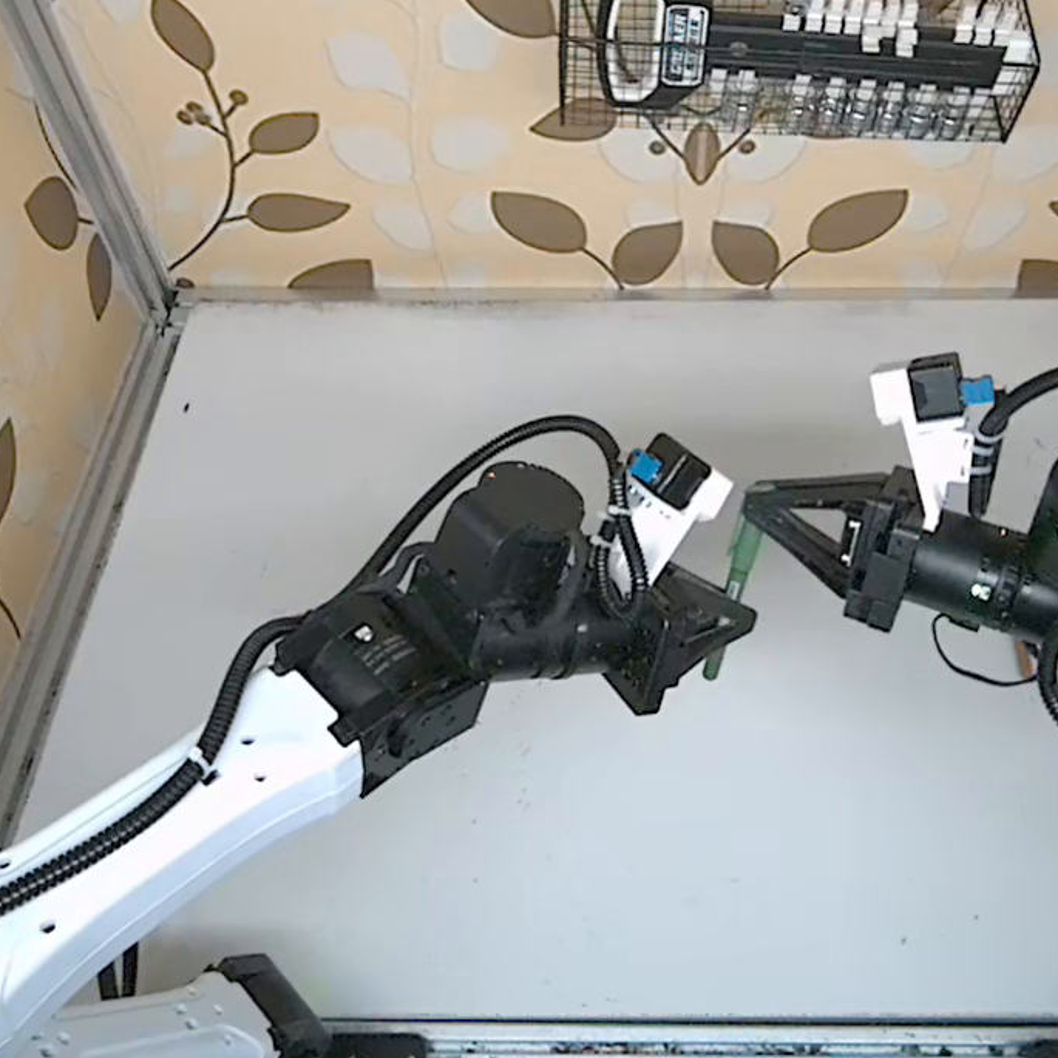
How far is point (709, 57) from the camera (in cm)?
85.8
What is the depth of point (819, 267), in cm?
123.0
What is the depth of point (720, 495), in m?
0.638
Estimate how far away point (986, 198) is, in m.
1.164
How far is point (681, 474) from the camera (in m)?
0.620
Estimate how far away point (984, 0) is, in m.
0.964
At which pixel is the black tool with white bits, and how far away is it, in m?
(663, 44), 0.852 m
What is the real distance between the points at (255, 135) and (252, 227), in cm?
12.0
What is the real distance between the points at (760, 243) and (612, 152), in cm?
19.6
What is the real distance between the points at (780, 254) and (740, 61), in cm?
38.6
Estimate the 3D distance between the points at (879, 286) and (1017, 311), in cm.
15.2
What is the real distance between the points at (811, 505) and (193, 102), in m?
0.760
